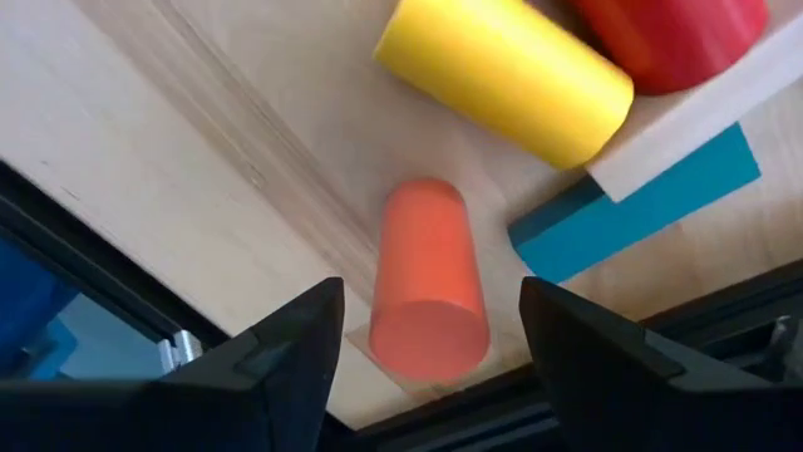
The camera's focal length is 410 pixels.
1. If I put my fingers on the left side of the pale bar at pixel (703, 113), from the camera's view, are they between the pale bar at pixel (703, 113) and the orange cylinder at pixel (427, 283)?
yes
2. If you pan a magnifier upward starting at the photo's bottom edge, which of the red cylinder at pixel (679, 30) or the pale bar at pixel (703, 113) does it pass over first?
the pale bar
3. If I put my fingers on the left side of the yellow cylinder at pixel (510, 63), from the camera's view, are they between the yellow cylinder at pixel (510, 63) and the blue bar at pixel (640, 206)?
no
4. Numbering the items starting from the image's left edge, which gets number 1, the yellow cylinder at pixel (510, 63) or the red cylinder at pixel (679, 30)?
the yellow cylinder
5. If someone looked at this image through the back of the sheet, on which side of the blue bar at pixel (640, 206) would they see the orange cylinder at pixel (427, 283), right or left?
right
